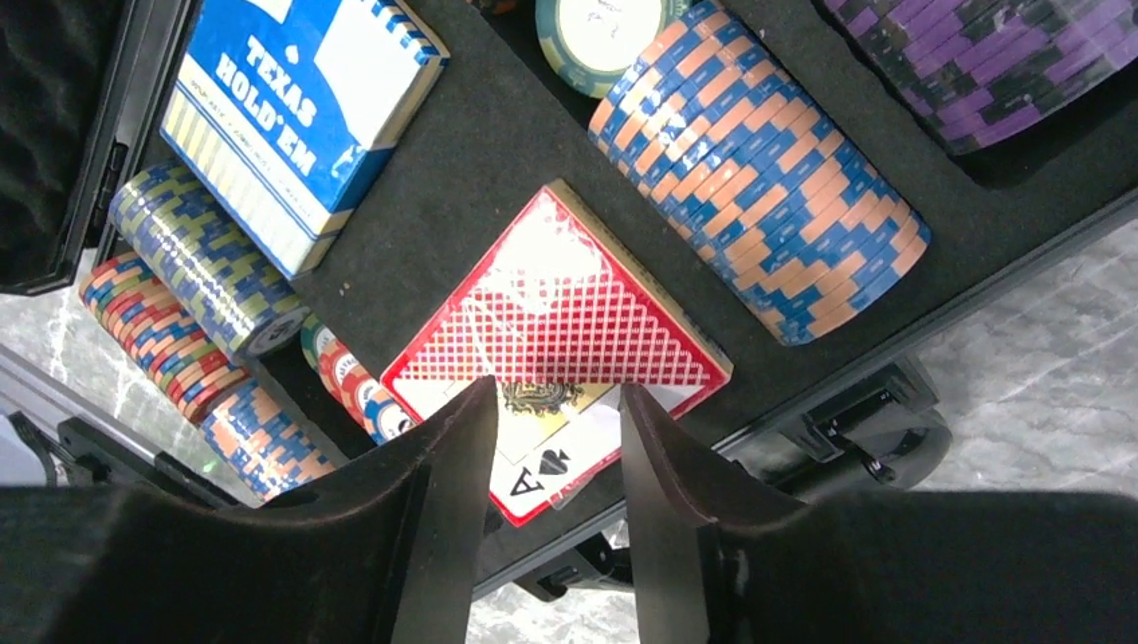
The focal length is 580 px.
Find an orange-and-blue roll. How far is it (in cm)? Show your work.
Location: (765, 188)
Edge pixels: (642, 55), (871, 302)
Span in pixels = √((871 − 642)² + (302 − 55)²) = 337 px
Actual span ≈ 6.6 cm
Distance from the camera = focal length × actual span ÷ span in pixels = 580 × 6.6 ÷ 337 = 11.4 cm
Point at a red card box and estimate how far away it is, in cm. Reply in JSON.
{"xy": [564, 315], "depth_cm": 15.0}
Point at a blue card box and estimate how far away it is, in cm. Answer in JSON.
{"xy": [302, 108], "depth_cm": 15.9}
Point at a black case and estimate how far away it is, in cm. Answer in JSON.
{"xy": [497, 148], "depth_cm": 14.9}
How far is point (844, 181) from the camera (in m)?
0.113
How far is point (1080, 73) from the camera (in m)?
0.090
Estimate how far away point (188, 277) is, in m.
0.193
